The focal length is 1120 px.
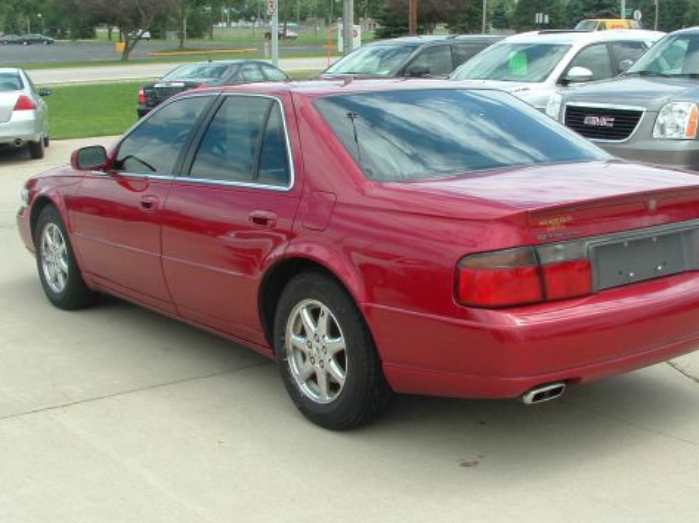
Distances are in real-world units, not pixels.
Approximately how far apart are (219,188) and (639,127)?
581cm

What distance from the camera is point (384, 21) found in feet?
240

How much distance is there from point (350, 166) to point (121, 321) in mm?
2695

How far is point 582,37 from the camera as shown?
1366 cm

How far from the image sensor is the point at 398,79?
5985 mm

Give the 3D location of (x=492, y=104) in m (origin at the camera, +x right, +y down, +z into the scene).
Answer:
(0.73, -0.80, 5.68)

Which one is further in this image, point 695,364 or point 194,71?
point 194,71

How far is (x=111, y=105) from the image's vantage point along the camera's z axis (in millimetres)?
28298

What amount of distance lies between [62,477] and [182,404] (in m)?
0.99

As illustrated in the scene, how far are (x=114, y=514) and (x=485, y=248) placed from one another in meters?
1.69

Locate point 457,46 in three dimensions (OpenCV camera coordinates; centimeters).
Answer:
(163, -325, 1688)

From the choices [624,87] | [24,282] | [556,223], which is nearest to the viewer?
[556,223]

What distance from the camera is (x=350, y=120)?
5188mm

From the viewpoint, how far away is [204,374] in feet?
19.3

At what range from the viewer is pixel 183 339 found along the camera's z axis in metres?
6.61

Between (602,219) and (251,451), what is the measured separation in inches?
69.0

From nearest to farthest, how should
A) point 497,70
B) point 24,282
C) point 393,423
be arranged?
point 393,423 → point 24,282 → point 497,70

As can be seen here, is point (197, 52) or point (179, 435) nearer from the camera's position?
point (179, 435)

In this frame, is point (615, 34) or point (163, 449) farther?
point (615, 34)

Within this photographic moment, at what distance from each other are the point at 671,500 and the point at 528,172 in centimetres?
159

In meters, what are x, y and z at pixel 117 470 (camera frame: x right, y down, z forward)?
(-0.94, 0.85, 4.56)

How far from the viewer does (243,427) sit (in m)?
5.05

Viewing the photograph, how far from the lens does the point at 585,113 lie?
1076 centimetres
